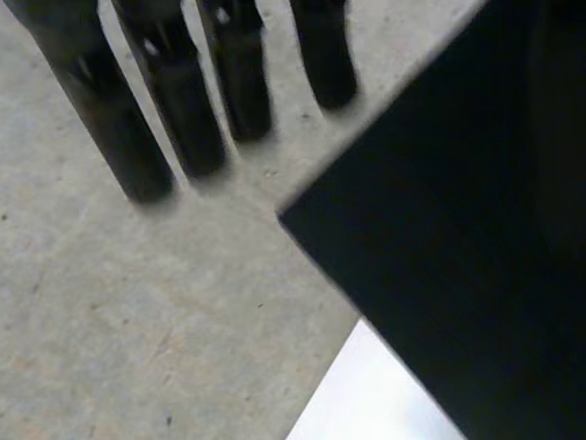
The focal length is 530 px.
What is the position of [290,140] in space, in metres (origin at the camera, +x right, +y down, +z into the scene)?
(-0.001, -0.077, 0.525)

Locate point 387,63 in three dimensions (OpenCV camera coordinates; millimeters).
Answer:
(98, -161, 553)

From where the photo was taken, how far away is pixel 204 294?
492 mm

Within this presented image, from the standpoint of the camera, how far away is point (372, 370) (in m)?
0.387

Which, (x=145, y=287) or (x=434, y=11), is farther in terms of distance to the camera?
(x=434, y=11)

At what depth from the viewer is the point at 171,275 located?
0.490 m

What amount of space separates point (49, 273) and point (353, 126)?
12.37 inches

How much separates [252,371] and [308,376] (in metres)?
0.053

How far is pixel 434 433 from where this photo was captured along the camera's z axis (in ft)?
0.830

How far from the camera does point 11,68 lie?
1.614 ft

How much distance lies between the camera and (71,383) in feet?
1.523

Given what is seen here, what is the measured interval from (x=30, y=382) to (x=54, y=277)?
0.091 meters

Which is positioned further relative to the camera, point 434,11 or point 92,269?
point 434,11

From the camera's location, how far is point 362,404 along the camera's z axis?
36.2cm

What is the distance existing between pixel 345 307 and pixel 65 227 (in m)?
0.265

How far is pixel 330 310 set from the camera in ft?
1.671

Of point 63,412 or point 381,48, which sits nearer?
point 63,412

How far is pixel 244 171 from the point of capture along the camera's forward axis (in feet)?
1.686

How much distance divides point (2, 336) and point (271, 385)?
0.238 meters

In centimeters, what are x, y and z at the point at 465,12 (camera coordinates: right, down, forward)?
(18.8, -22.4, 57.9)

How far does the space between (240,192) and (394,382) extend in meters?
0.245
